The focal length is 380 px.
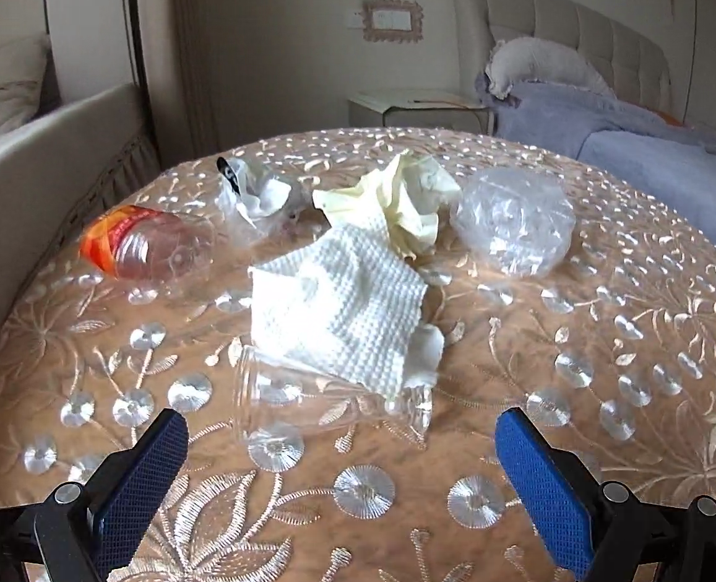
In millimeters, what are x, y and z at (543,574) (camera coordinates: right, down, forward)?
(75, 108, 104)

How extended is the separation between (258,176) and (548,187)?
0.708 feet

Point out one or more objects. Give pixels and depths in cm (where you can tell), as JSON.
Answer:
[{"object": "round table", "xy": [646, 454], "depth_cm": 14.0}, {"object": "orange label", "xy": [104, 243], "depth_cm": 22.6}, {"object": "small silvery wrapper", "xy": [256, 187], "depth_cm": 27.5}, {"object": "white paper towel", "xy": [336, 304], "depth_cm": 18.3}, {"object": "crumpled yellow paper", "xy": [398, 194], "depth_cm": 24.0}, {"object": "clear plastic cup", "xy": [311, 399]}]

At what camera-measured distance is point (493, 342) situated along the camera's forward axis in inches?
8.06

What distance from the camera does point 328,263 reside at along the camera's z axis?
204mm

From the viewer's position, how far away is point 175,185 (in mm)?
394

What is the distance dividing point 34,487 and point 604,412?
11.72 inches

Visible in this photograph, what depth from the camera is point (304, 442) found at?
15.7 centimetres

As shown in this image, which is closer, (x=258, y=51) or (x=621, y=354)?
(x=621, y=354)

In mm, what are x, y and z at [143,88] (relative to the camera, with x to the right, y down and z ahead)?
(-582, -571, 824)

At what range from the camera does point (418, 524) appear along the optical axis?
0.128m

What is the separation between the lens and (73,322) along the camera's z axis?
0.214m

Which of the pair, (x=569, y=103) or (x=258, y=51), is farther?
(x=258, y=51)

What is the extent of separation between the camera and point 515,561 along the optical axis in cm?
11.1

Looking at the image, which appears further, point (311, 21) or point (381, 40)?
point (381, 40)

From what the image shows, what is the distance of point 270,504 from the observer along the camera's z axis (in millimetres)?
133

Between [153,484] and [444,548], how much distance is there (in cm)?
10.7

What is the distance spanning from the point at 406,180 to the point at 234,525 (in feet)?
0.733
